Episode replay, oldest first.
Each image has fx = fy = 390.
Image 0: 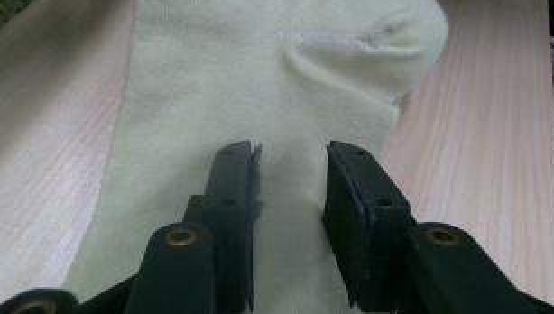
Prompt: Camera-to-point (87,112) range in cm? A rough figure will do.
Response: 11

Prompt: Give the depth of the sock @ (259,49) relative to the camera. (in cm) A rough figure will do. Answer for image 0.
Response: 13

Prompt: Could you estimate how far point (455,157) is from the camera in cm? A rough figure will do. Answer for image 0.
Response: 15

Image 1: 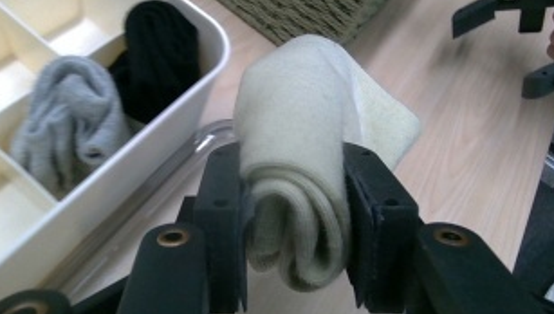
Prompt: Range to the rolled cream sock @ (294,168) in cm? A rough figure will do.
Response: 8

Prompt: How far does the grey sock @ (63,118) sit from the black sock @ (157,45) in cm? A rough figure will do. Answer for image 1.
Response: 6

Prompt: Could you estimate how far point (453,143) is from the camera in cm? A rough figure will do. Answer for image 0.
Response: 15

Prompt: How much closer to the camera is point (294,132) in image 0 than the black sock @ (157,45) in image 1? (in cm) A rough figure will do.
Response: 8

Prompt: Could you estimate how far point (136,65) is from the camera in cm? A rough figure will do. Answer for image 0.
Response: 11

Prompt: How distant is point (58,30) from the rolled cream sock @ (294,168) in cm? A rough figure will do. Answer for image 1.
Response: 26

